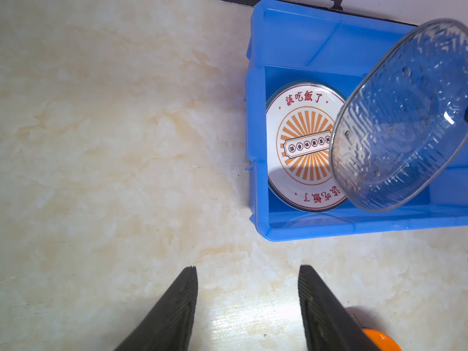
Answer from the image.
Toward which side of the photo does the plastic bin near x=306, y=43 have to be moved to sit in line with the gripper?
Left
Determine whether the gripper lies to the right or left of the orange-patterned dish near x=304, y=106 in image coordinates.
Left
